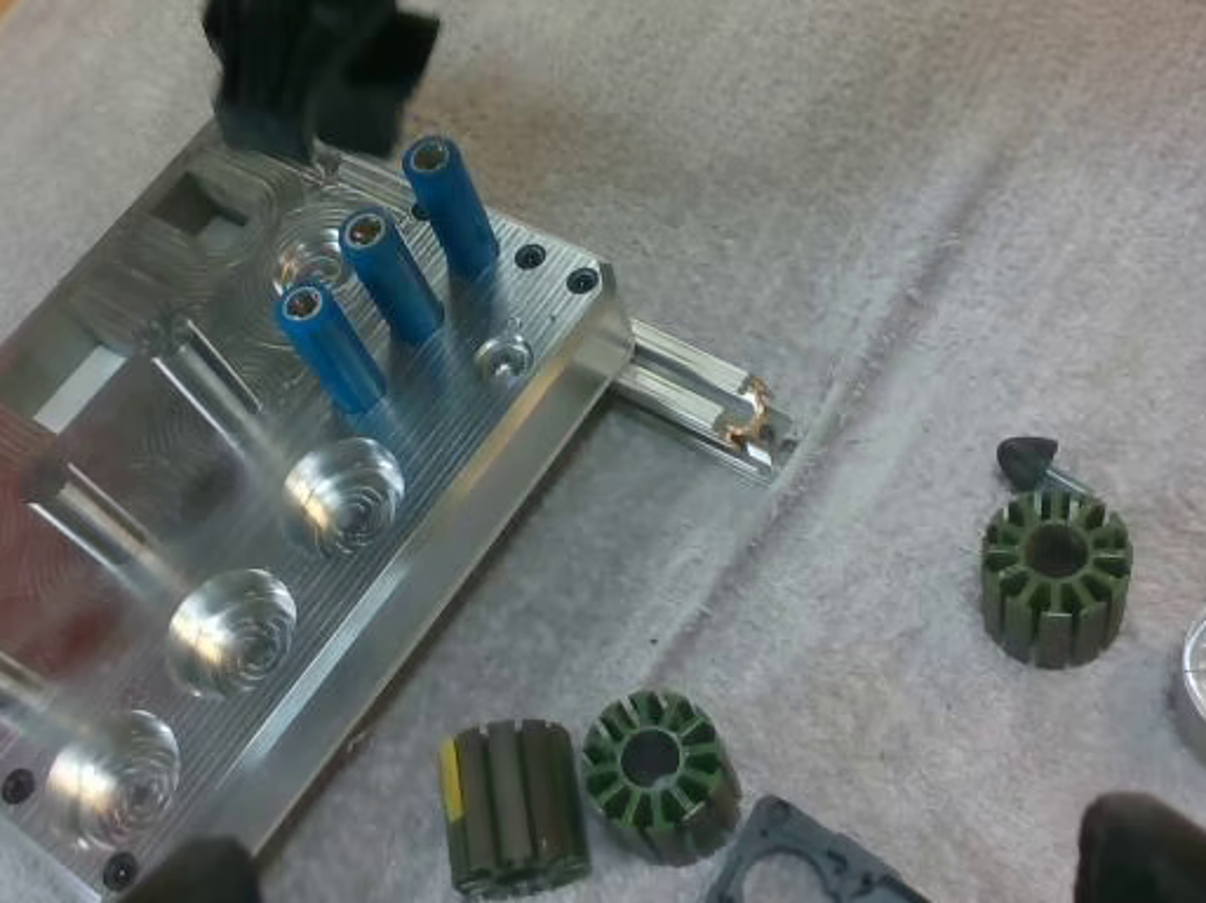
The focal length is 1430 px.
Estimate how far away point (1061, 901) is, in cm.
37.8
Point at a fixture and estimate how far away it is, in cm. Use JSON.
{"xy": [182, 570], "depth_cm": 42.8}
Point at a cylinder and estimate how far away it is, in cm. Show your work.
Position in the image: (389, 278)
Edges: (355, 215), (426, 340)
Apparent size = sqrt((426 - 355)^2 + (340 - 215)^2) = 144 px
Physical size: about 4.4 cm
Distance from the camera = focal length * physical size / apparent size = 1430 * 4.4 / 144 = 43.7 cm
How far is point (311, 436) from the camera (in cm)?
43.6
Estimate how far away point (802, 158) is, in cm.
51.8
